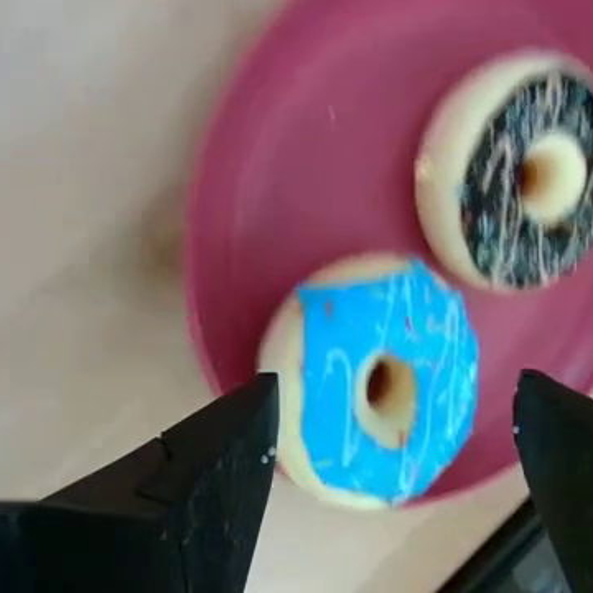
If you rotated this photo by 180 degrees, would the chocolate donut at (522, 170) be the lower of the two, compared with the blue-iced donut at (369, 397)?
Yes

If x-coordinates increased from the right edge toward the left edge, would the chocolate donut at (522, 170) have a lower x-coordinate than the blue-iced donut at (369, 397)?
Yes

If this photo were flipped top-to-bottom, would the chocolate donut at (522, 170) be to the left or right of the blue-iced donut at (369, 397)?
Right

